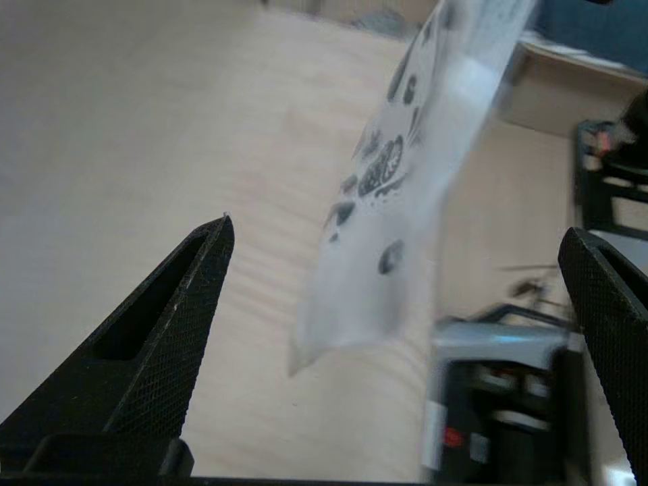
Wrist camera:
How far away from the viewer does the surface at (622, 63) sit in centimetres? Number only.
118.5
How far into the scene is the surface at (578, 97), counting from the camera in centimetres? Number only.
133.4
Find the difference in distance from the camera, the surface at (630, 72) versus the surface at (99, 55). Use centimetres. Number only.
82.4
Please report the distance between the lens and the surface at (44, 290). Use centimetres. Number only.
24.4
quick check: the surface at (519, 217) or the surface at (25, 100) closer to cam?
surface at (25, 100)
